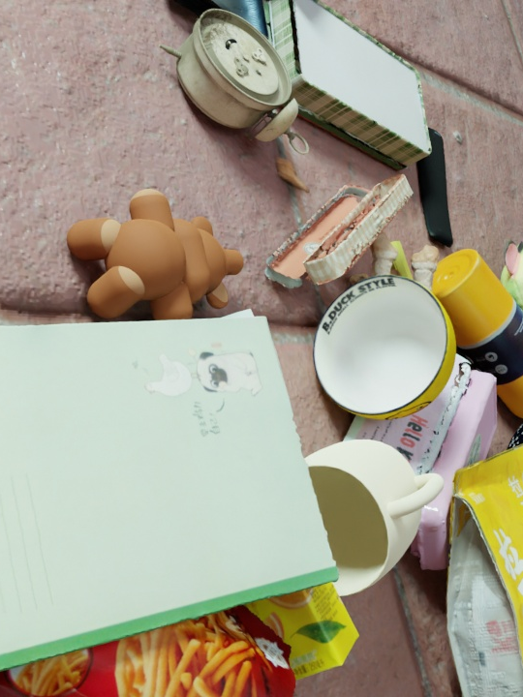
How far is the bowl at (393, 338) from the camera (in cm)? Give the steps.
Opposite edges: (383, 275), (383, 419)
Actual span across the view ≈ 11.9 cm
Apparent span = 419 - 275 = 144 px
Focal length ≈ 890 px
Distance from the camera = focal length × actual span / apparent span = 890 × 11.9 / 144 = 73.5 cm
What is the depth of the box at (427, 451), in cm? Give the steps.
Opposite edges: (355, 418), (445, 568)
Actual span across the view ≈ 15.3 cm
Apparent span = √((445 - 355)² + (568 - 418)²) = 175 px
Distance from the camera = focal length × actual span / apparent span = 890 × 15.3 / 175 = 77.8 cm
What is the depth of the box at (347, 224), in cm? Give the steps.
Opposite edges: (283, 286), (403, 175)
Actual span across the view ≈ 14.3 cm
Apparent span = √((403 - 283)² + (286 - 175)²) = 163 px
Distance from the camera = focal length × actual span / apparent span = 890 × 14.3 / 163 = 78.1 cm
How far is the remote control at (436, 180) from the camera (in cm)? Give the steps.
Opposite edges: (429, 128), (440, 246)
Actual span across the view ≈ 13.3 cm
Apparent span = √((440 - 429)² + (246 - 128)²) = 119 px
Distance from the camera = focal length × actual span / apparent span = 890 × 13.3 / 119 = 99.5 cm
